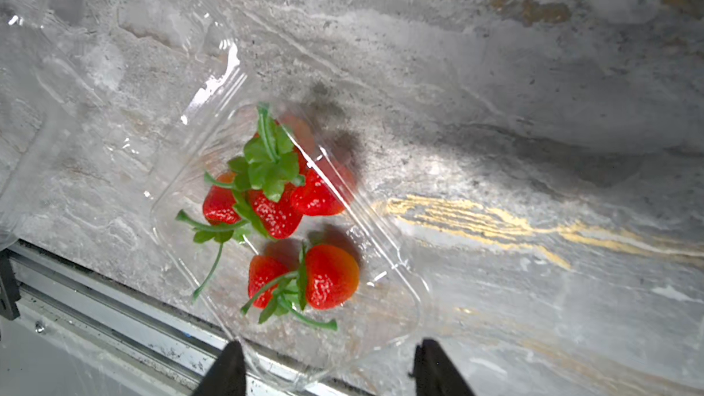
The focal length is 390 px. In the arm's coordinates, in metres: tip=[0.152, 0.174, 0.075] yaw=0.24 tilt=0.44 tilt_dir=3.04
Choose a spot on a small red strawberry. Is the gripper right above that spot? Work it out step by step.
Small red strawberry: pixel (279, 217)
Spot straight below the gripper: (410, 226)
Offset right in the image ≈ -0.050 m
Offset up in the image ≈ 0.001 m
Image right, in the arm's axes = (cos(yaw), sin(yaw)) = (cos(0.24), sin(0.24)) = (0.971, 0.238)
Image up, in the arm's axes = (-sin(yaw), cos(yaw)) = (-0.238, 0.971)
Move = offset right × image right + offset up × image up = -0.050 × (0.971, 0.238) + 0.001 × (-0.238, 0.971) = (-0.049, -0.011) m
Target = tip + move = (0.152, 0.174) + (-0.049, -0.011) = (0.103, 0.163) m
Distance to move = √((-0.049)² + (-0.011)²) = 0.050 m
Lined up (within 0.02 m)? 0.050 ≥ 0.02, so no
